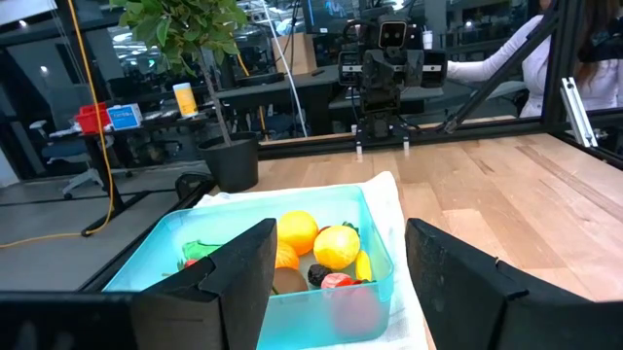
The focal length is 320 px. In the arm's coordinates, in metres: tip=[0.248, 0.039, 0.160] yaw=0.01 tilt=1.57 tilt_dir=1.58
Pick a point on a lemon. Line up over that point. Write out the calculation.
Lemon: pixel (336, 244)
Where the gripper would land: below the image
Offset right in the image ≈ -0.005 m
Offset up in the image ≈ 0.185 m
Image right, in the arm's axes = (cos(yaw), sin(yaw)) = (cos(0.01), sin(0.01)) = (1.000, 0.010)
Image up, in the arm's axes = (-sin(yaw), cos(yaw)) = (-0.010, 1.000)
Move = offset right × image right + offset up × image up = -0.005 × (1.000, 0.010) + 0.185 × (-0.010, 1.000) = (-0.007, 0.185) m
Target = tip + move = (0.248, 0.039) + (-0.007, 0.185) = (0.241, 0.224) m
Distance to move = √((-0.007)² + 0.185²) = 0.185 m
Lined up before the move (within 0.02 m)? 0.185 ≥ 0.02, so no
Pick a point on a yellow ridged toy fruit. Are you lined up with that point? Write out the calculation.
Yellow ridged toy fruit: pixel (362, 261)
Where the gripper would land: below the image
Offset right in the image ≈ 0.019 m
Offset up in the image ≈ 0.177 m
Image right, in the arm's axes = (cos(yaw), sin(yaw)) = (cos(0.01), sin(0.01)) = (1.000, 0.010)
Image up, in the arm's axes = (-sin(yaw), cos(yaw)) = (-0.010, 1.000)
Move = offset right × image right + offset up × image up = 0.019 × (1.000, 0.010) + 0.177 × (-0.010, 1.000) = (0.017, 0.177) m
Target = tip + move = (0.248, 0.039) + (0.017, 0.177) = (0.265, 0.216) m
Distance to move = √(0.017² + 0.177²) = 0.178 m
Lined up (within 0.02 m)? 0.178 ≥ 0.02, so no
